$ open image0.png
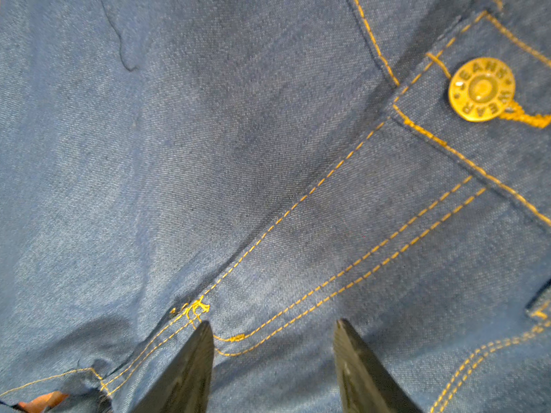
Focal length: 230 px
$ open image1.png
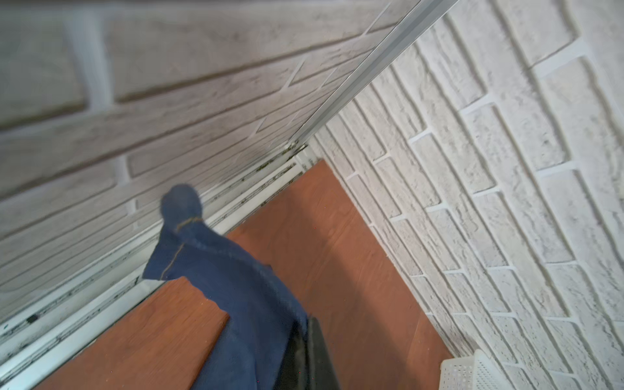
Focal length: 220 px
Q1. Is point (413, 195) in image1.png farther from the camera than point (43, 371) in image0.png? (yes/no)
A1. Yes.

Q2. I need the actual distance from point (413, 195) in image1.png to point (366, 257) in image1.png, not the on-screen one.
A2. 19.3 centimetres.

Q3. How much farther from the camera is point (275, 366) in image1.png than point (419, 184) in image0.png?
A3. 3.0 centimetres.

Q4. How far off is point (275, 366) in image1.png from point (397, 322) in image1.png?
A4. 56.8 centimetres.

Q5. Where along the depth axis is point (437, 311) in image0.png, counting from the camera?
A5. 9.2 centimetres.

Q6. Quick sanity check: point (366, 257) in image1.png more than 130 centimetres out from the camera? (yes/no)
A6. No.

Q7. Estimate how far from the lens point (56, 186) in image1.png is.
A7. 11.7 centimetres.

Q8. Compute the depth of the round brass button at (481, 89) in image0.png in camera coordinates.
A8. 7.9 centimetres.

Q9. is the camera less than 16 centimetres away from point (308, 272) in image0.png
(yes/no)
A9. Yes.

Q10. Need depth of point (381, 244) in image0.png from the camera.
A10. 10.0 centimetres.

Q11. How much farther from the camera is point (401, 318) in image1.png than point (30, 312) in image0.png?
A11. 38.9 centimetres.

